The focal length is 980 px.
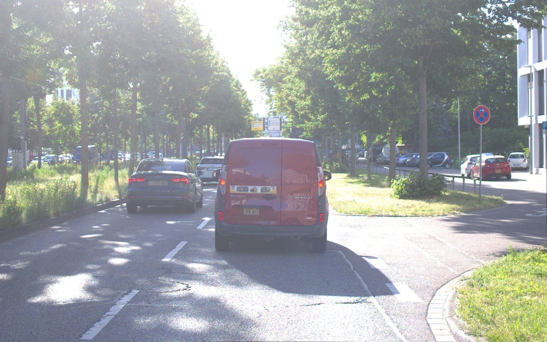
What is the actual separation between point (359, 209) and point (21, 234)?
997 cm

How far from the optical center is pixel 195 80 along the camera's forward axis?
1934 inches

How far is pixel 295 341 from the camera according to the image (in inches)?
318

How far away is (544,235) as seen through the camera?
1888cm

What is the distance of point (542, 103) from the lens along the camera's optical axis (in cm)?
6419

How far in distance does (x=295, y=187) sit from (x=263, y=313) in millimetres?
4950

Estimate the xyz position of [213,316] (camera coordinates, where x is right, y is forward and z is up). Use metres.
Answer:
(-0.54, 9.18, -1.39)

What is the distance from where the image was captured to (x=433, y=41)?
28866 mm

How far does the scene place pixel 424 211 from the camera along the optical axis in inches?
944

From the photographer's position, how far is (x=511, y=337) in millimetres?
7617

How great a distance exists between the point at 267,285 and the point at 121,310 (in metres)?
2.29

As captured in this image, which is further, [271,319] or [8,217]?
[8,217]

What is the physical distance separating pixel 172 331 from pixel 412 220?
14.3 meters

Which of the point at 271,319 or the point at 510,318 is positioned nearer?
the point at 510,318

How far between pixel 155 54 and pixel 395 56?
808cm

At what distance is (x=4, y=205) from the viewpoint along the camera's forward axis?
17724 mm

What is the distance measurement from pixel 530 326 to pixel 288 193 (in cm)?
685

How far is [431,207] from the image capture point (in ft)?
82.8

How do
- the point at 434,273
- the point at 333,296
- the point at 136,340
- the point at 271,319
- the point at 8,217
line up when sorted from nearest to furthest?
the point at 136,340
the point at 271,319
the point at 333,296
the point at 434,273
the point at 8,217

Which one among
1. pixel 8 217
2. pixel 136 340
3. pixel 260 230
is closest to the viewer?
pixel 136 340

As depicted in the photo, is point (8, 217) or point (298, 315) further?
point (8, 217)

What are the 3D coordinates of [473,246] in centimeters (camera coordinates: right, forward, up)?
(339, 1638, -132)

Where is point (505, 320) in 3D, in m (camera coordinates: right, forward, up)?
(1.99, 8.28, -1.29)
